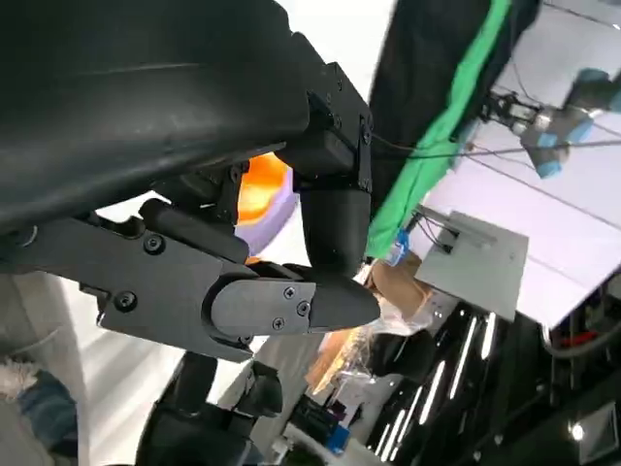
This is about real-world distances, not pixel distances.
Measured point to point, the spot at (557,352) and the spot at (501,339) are 1.03 m apart.
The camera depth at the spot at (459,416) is 4.81 m.
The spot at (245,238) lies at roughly 0.46 m from the camera.
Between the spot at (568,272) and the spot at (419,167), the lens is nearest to the spot at (419,167).
